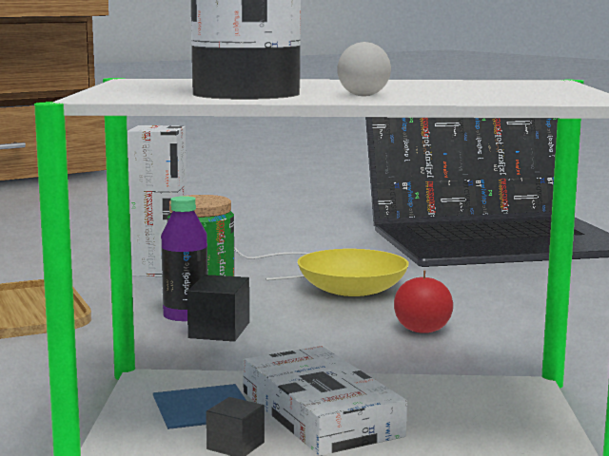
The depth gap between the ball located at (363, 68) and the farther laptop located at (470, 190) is 0.96 m.
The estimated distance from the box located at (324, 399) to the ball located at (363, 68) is 0.29 m.
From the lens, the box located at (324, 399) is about 0.88 m away.
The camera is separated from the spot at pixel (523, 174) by 1.77 m.
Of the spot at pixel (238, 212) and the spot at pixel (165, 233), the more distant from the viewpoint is the spot at pixel (238, 212).
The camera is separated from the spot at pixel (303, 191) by 2.05 m.
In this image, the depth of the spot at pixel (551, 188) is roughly 1.77 m.
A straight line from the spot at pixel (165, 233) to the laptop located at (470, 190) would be 0.70 m long.
